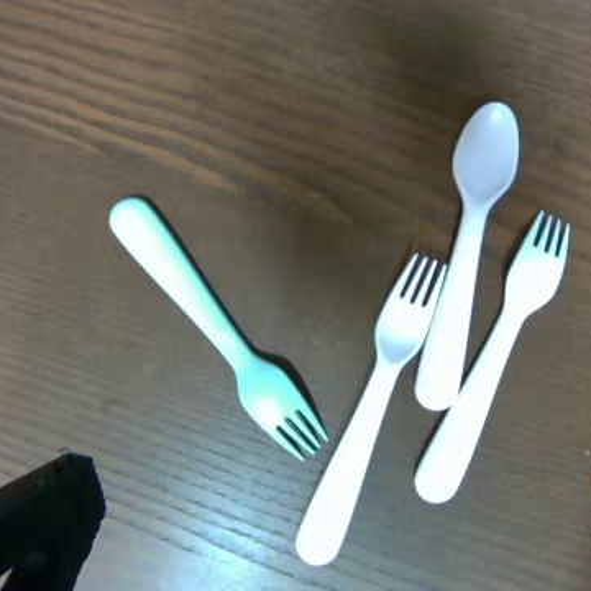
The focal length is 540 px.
If this image were rotated 180 degrees, which side of the gripper would the white spoon near (488, 145) be on, right or left?
left
If this image were displayed normally, would the white spoon near (488, 145) show up on the right or left half?
right
